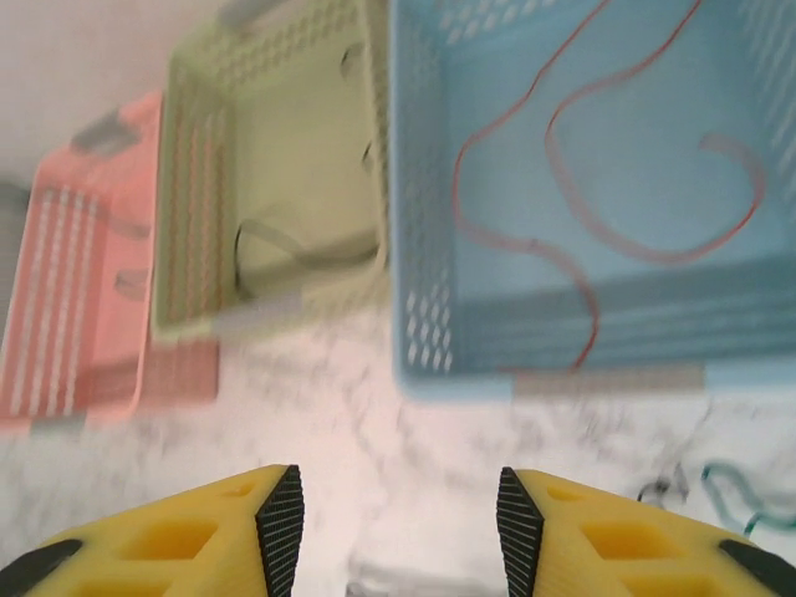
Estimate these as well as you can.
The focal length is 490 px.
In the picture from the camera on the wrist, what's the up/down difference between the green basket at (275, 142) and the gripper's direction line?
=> 0.2 in up
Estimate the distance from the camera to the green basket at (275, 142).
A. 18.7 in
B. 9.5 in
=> A. 18.7 in
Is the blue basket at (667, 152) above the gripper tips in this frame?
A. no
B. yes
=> B. yes
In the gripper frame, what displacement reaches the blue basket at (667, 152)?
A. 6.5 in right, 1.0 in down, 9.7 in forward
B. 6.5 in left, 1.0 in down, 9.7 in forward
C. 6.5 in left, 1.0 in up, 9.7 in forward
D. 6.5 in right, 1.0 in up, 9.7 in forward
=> D. 6.5 in right, 1.0 in up, 9.7 in forward
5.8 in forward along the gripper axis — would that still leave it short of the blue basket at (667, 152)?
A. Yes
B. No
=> A. Yes
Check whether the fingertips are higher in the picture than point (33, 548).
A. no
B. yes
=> B. yes
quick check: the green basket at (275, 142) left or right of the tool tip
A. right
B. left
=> B. left
